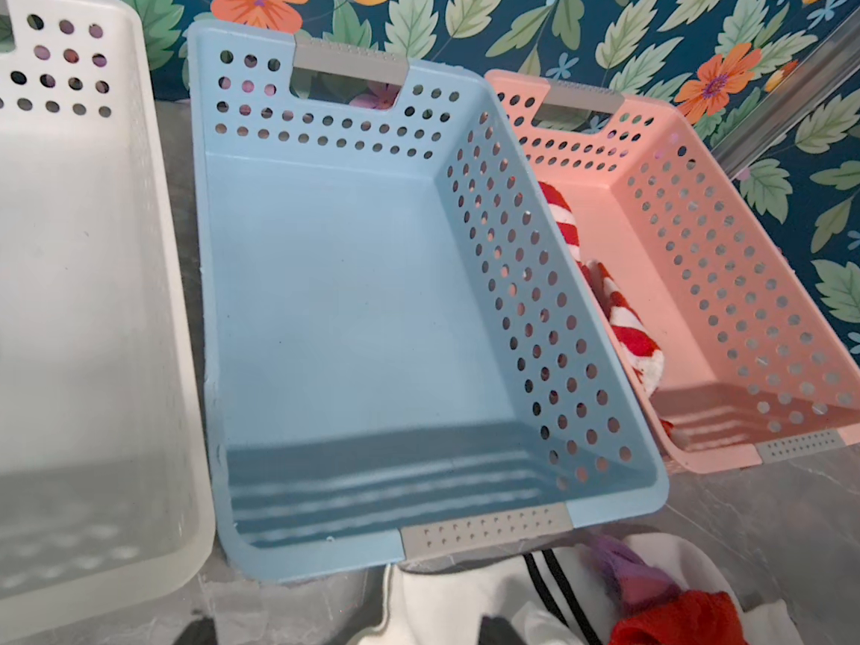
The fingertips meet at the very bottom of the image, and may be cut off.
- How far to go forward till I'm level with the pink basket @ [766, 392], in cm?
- 26.8cm
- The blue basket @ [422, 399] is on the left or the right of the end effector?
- Right
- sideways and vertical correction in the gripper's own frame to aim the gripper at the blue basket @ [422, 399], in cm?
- Right: 4.2cm, down: 7.8cm
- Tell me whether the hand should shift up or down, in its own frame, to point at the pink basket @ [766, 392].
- Down
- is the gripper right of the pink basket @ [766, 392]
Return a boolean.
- False
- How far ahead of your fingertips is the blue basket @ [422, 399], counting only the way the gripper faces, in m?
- 0.212m
